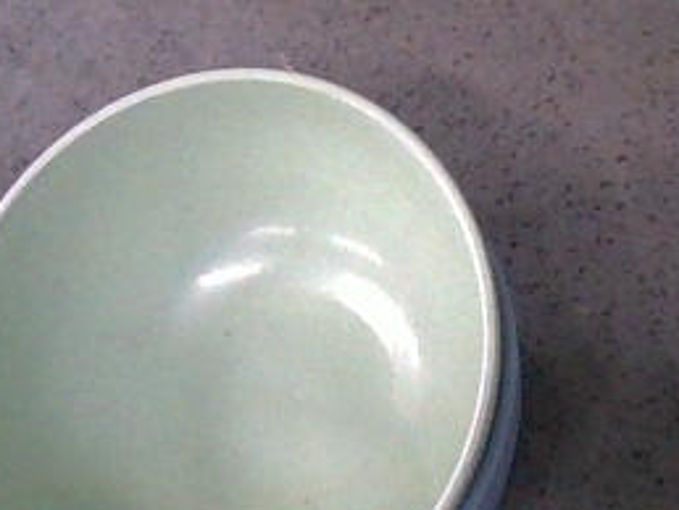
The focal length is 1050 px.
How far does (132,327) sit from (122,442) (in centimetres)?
3.1

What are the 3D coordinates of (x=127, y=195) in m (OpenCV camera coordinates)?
(-0.053, -0.014, 0.277)

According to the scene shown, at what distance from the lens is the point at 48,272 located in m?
0.27

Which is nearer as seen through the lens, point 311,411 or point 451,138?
point 311,411

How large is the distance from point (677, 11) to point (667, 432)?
0.453 feet

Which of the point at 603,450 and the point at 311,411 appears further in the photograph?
the point at 311,411

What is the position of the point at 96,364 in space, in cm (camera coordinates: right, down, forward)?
(-6.3, 2.9, 28.2)

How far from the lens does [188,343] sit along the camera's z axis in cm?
29.8

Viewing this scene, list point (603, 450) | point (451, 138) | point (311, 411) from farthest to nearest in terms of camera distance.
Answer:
point (451, 138) > point (311, 411) > point (603, 450)

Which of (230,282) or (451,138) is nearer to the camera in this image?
(230,282)

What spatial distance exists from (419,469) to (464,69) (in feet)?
0.47

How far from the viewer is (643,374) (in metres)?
0.27

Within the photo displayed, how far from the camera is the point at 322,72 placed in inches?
14.56

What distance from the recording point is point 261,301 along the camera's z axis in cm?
30.0

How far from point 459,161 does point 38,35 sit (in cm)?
19.7

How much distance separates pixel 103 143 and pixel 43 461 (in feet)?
0.26

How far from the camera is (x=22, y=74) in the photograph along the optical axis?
1.403ft

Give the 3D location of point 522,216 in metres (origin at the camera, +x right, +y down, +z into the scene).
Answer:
(0.054, -0.011, 0.307)

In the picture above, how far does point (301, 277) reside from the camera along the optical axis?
11.77 inches

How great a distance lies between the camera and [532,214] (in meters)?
0.31

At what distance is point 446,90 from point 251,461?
0.448 ft

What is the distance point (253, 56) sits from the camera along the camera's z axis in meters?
0.39

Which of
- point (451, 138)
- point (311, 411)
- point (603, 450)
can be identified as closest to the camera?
point (603, 450)
